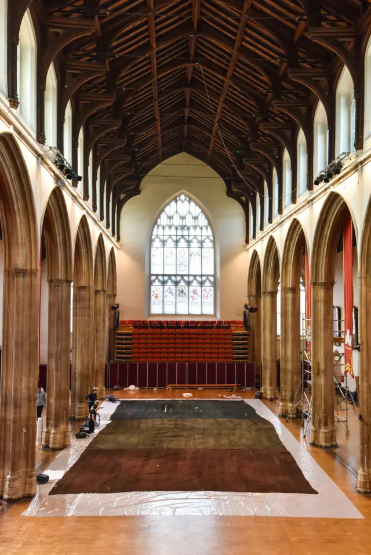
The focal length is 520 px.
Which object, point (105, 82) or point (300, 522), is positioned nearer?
point (300, 522)

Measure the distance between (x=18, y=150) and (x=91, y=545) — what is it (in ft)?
20.1

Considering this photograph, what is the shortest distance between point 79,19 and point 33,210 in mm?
3805

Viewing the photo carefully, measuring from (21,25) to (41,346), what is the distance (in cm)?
1512

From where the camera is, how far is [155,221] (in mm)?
24953

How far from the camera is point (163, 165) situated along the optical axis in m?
24.8

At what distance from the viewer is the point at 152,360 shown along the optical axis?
22719 millimetres

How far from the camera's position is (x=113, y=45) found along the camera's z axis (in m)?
12.6

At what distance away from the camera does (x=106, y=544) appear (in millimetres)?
7270

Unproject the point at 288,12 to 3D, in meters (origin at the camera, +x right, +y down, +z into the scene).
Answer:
(2.17, -5.58, 10.87)

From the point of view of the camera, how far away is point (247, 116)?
1612 cm

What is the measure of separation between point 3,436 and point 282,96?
36.0 feet

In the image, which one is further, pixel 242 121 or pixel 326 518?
pixel 242 121

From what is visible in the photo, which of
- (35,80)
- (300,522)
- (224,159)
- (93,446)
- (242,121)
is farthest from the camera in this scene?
(224,159)

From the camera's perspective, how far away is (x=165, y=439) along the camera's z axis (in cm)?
1323

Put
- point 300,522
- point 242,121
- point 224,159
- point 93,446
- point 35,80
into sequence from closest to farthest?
1. point 300,522
2. point 35,80
3. point 93,446
4. point 242,121
5. point 224,159

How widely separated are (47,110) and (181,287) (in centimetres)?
1449

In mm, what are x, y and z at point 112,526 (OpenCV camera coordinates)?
(-1113, 3808, 7895)

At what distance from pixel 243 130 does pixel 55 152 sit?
9.12 m

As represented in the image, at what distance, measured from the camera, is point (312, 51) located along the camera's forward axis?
11.8 metres

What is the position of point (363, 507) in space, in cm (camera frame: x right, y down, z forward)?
(300, 387, 869)

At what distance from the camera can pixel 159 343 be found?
22875mm

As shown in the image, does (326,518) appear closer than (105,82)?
Yes
